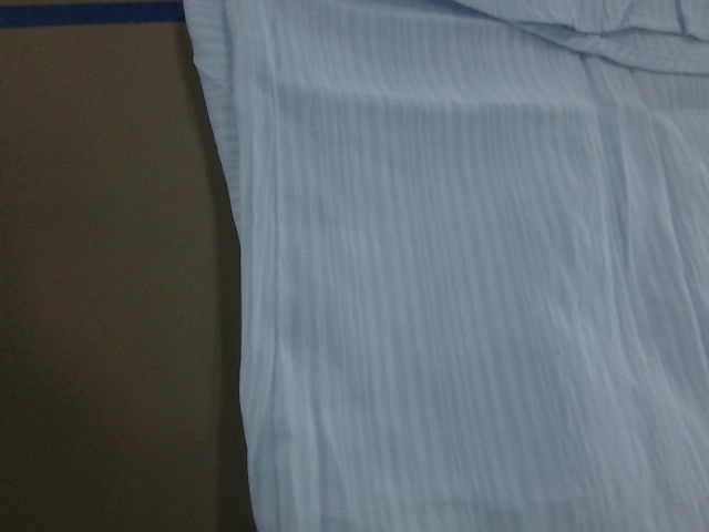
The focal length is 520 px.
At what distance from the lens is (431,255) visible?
0.634 feet

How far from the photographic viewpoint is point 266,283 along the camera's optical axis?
0.597ft

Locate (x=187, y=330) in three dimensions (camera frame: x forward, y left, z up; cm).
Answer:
(17.7, 5.8, -2.1)

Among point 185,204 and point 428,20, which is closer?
point 185,204

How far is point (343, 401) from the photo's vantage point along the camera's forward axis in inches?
6.96

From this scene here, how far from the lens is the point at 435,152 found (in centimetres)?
20.3

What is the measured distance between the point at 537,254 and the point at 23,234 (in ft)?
0.612

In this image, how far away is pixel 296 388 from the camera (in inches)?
6.87

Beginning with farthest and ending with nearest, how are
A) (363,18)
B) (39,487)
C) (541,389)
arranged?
(363,18), (541,389), (39,487)

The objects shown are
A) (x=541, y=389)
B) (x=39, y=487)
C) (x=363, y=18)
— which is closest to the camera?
(x=39, y=487)

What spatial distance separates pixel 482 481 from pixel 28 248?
17.6cm

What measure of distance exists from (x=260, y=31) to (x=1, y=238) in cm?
12.3

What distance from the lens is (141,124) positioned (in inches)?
7.61

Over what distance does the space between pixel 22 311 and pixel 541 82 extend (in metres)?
0.217

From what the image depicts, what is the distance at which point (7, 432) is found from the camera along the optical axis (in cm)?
16.3

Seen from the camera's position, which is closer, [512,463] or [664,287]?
[512,463]

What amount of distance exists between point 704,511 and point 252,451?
16.4 centimetres

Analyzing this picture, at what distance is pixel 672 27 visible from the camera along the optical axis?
9.27 inches

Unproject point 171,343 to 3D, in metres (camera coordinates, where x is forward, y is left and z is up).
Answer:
(0.176, 0.063, -0.025)

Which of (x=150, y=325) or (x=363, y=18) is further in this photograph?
(x=363, y=18)

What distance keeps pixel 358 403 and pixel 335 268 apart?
48 mm

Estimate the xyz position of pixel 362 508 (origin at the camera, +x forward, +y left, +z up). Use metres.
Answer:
(0.169, -0.003, -0.078)

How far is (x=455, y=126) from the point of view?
0.207 m
